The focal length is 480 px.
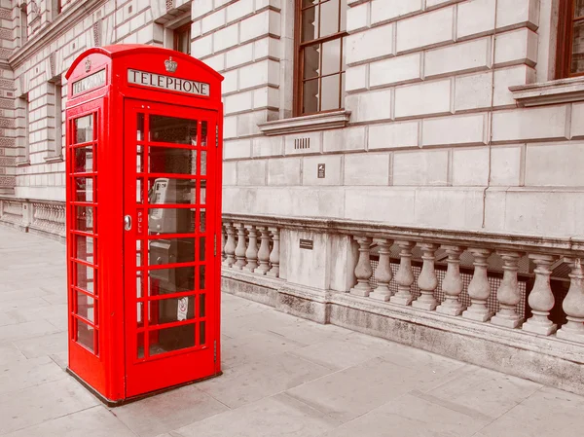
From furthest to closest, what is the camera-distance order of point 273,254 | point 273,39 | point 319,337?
point 273,39 > point 273,254 > point 319,337

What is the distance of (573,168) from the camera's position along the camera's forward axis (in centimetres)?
477

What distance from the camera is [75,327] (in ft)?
13.3

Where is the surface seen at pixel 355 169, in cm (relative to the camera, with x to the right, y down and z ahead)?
(90, -69, 682)

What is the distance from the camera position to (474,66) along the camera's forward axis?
217 inches

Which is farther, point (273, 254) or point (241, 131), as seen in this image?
point (241, 131)

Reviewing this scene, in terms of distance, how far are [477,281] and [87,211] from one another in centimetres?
357

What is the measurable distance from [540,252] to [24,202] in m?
17.2

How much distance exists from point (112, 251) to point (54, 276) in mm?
6039

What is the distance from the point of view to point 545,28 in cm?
520

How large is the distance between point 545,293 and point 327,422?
7.46 ft

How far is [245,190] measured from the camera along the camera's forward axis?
342 inches

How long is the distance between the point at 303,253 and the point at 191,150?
276 cm

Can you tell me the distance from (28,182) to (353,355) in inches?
792

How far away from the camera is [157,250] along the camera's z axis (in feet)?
12.3

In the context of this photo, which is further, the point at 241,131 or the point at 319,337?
the point at 241,131

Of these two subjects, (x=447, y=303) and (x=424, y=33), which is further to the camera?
(x=424, y=33)

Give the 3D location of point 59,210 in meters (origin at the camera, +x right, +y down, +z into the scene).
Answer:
(-6.92, -0.23, 14.37)

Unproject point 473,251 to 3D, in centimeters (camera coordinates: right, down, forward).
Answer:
(174, 32, 463)

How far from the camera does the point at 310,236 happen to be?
610 cm

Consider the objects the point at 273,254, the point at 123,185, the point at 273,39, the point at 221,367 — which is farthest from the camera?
the point at 273,39

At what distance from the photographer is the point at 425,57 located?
598 centimetres

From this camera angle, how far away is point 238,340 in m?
5.16
